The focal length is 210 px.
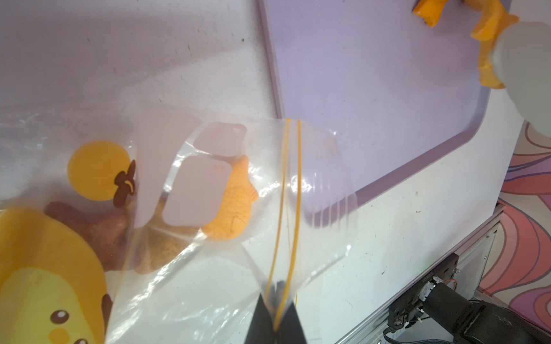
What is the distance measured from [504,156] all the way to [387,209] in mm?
358

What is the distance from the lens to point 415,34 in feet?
0.672

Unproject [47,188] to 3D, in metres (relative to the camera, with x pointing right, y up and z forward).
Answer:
(-0.120, -0.008, 0.110)

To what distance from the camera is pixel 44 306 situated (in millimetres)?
101

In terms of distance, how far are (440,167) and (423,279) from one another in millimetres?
215

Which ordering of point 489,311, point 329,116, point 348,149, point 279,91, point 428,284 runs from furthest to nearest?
point 428,284 → point 489,311 → point 348,149 → point 329,116 → point 279,91

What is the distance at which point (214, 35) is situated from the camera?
126 mm

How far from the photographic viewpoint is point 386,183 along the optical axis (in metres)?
0.248

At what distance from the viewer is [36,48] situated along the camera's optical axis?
94 millimetres

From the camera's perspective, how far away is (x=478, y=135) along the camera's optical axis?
0.341m

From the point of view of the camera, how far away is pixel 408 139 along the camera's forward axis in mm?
252

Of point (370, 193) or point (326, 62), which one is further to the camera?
point (370, 193)

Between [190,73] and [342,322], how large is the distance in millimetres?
357

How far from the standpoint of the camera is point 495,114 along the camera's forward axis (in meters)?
0.348

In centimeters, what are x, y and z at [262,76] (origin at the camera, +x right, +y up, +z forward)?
(-0.9, 6.1, 14.7)

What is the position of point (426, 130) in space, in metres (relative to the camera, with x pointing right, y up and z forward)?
(0.183, 0.047, 0.263)

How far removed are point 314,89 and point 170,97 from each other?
104 mm

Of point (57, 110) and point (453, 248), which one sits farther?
point (453, 248)

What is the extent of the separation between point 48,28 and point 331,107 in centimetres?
17.3

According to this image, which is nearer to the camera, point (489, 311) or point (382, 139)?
point (382, 139)

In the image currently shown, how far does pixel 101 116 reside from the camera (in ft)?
0.368

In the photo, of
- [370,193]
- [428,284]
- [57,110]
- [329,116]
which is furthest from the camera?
[428,284]

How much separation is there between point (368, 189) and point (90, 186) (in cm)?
23.9
